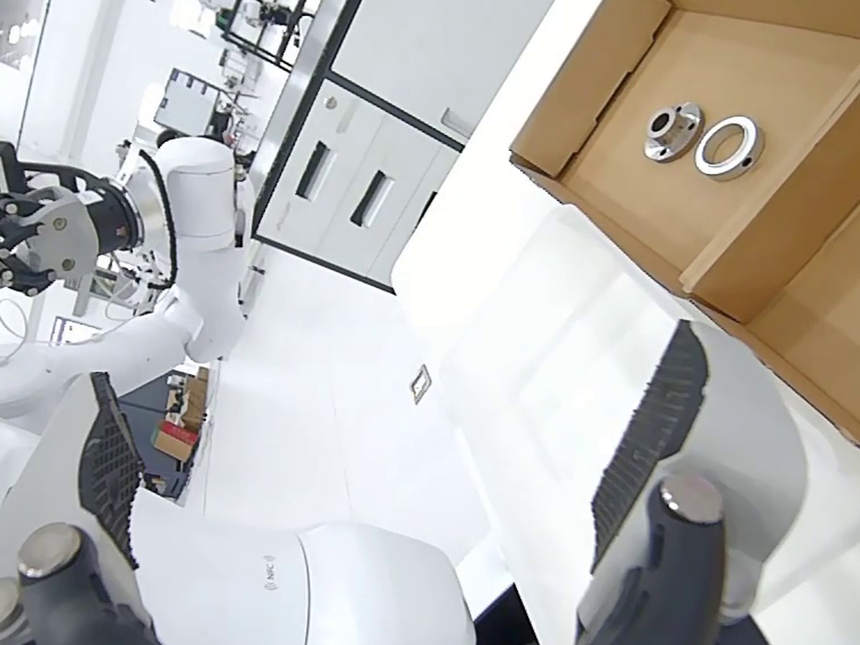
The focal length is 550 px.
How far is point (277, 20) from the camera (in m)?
3.549
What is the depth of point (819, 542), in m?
0.300
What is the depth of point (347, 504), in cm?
250.2
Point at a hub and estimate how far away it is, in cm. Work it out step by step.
Position in the image: (674, 132)
Edges: (646, 156), (697, 106)
Apparent span = √((697 - 646)² + (156 - 106)²) = 71 px
Physical span ≈ 5.9 cm
Depth = focal length · physical span / apparent span = 550 · 5.9 / 71 = 45.7 cm
